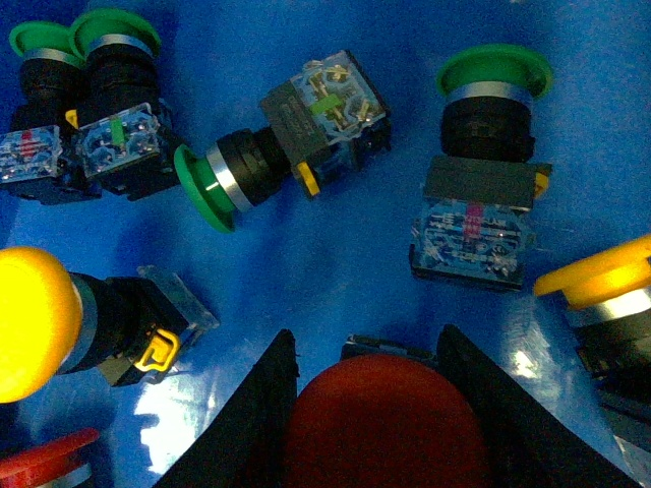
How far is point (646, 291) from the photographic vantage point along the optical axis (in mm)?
107

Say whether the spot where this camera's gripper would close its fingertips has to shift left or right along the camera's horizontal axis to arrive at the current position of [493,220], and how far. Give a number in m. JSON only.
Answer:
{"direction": "right", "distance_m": 0.042}

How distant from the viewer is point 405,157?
16.5cm

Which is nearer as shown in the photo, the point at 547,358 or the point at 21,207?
the point at 547,358

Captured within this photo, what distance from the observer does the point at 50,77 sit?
0.179m

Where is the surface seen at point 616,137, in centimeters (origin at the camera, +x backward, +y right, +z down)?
(-14.9, 10.8, -4.1)

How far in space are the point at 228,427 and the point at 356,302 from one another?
93 millimetres

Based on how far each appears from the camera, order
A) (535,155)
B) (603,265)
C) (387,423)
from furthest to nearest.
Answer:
(535,155) → (603,265) → (387,423)

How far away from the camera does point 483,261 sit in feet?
0.401

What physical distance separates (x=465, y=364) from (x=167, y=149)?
0.454 feet

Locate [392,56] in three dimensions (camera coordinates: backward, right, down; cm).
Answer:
(-17.6, 2.9, -8.4)

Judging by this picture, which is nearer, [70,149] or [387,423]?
[387,423]

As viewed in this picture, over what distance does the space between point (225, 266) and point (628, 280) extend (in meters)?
0.139

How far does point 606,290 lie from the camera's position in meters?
0.112

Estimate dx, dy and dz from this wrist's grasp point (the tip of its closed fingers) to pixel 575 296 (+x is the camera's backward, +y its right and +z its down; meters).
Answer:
(-0.016, 0.064, -0.007)

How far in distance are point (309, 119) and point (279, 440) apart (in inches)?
4.11

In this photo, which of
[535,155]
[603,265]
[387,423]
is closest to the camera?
[387,423]

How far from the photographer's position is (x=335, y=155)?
0.146 m

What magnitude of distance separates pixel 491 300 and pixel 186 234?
127 millimetres

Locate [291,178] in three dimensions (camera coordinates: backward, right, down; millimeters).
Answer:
(-173, -14, -30)

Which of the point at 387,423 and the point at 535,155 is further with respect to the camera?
the point at 535,155

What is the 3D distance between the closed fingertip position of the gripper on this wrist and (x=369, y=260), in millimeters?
60

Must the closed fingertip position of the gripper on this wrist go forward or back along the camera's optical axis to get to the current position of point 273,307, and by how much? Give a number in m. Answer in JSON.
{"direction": "forward", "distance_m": 0.061}

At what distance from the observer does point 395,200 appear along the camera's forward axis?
0.530ft

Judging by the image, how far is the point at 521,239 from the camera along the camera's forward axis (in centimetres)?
12.1

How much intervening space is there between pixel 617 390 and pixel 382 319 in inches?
2.93

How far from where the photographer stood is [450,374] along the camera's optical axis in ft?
0.336
